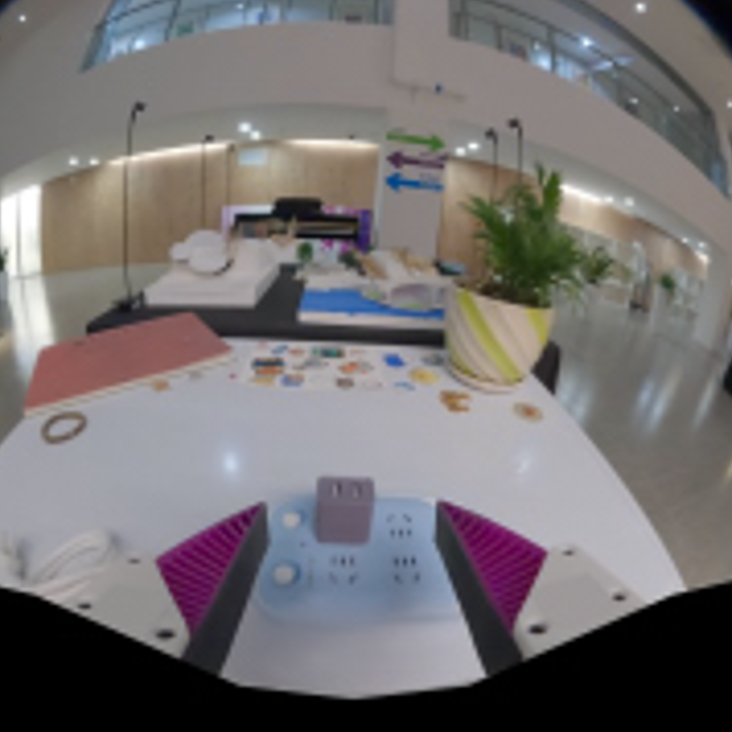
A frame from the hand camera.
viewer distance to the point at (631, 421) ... 2107mm
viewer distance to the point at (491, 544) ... 111mm
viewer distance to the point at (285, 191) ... 4968mm
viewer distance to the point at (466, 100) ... 2797mm
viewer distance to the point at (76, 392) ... 402mm
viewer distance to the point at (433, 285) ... 880mm
